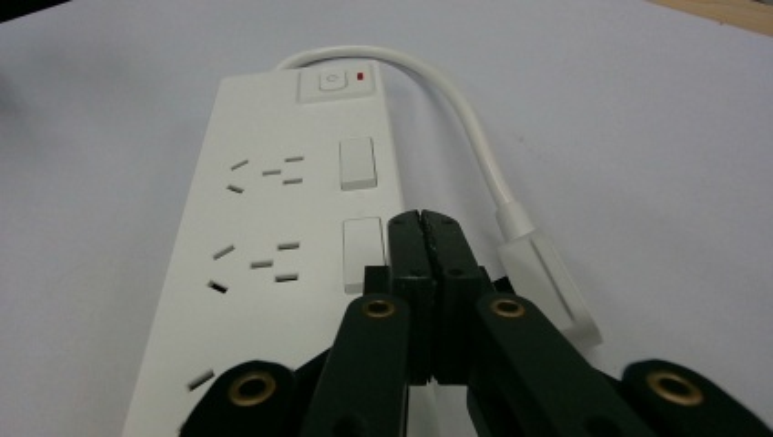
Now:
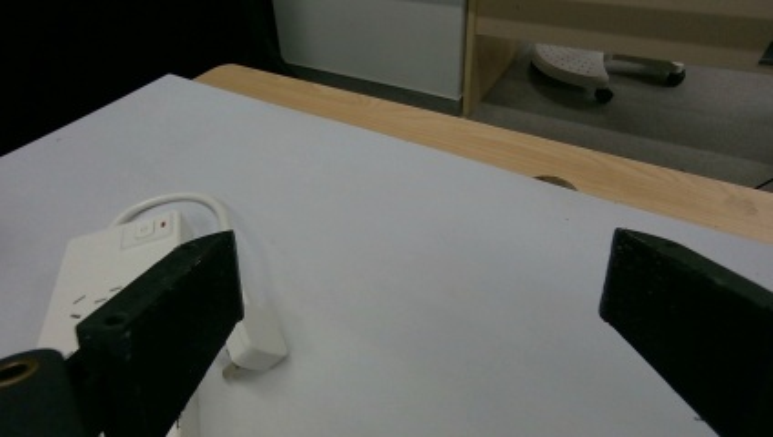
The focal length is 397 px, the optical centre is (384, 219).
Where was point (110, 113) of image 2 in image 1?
out of view
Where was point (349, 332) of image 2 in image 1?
[708, 324]
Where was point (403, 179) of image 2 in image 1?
[736, 77]
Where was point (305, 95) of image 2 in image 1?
out of view
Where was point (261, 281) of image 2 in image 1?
[513, 196]
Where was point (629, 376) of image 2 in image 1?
out of view
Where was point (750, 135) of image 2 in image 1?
out of view
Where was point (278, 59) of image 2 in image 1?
out of view
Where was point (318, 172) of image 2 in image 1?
[574, 48]
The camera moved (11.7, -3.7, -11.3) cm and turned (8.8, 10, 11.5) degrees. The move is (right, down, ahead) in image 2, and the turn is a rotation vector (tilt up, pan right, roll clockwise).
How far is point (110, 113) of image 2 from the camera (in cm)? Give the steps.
In image 1: out of view, so can't triangulate
Estimated depth ~ 50.3 cm
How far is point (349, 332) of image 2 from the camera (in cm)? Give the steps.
In image 1: (708, 324)
Lens distortion: small
Without the rotation = (708, 324) rotated by (-8.8, -10, -11.5) degrees = (634, 319)
Disparity in x = 634 - 349 = 285 px
Pixels from centre = 634 - 384 = 250 px
Depth = (focal length * move right - pixels from centre * move ahead) / disparity = (397 * 11.7 - 250 * (-11.3)) / 285 = (4644.9 - (-2825)) / 285 = 7469.9 / 285 = 26.2 cm
